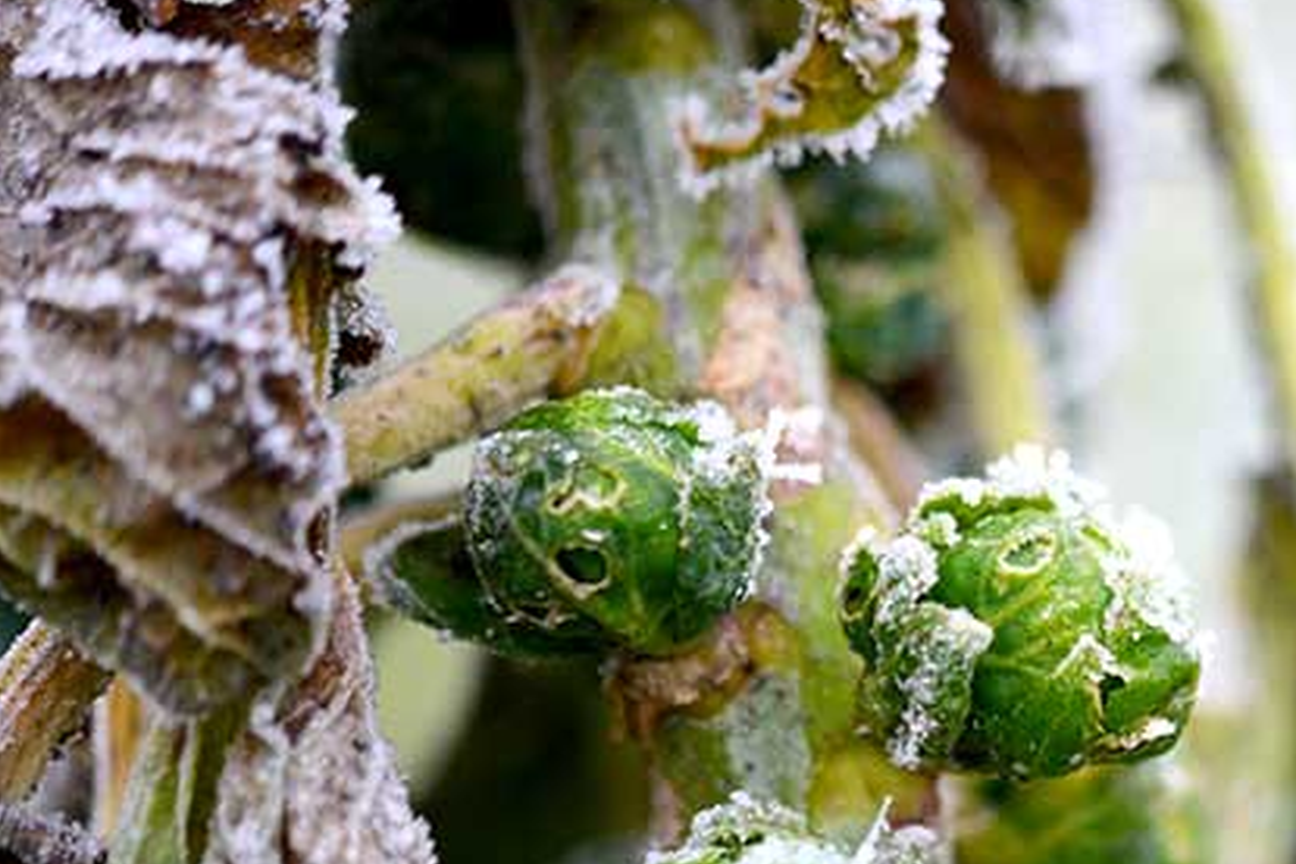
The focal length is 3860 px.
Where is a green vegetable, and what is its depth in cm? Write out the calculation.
Location: (590, 530)
Endpoints: (380, 593), (762, 480)
Span in the image = sqrt((762 - 380)^2 + (593 - 480)^2) = 398 px
Physical span ≈ 3.8 cm
Depth = focal length * physical span / span in the image = 3860 * 3.8 / 398 = 36.9 cm
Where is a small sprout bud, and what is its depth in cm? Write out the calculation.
Location: (1022, 627)
Endpoints: (840, 593), (1197, 662)
Span in the image = sqrt((1197 - 840)^2 + (662 - 593)^2) = 364 px
Physical span ≈ 3.5 cm
Depth = focal length * physical span / span in the image = 3860 * 3.5 / 364 = 37.1 cm
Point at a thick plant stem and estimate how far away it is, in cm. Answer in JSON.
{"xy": [787, 624], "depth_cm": 39.0}
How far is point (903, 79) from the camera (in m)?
0.386
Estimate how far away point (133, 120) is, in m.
0.352
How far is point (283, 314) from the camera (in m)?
0.346
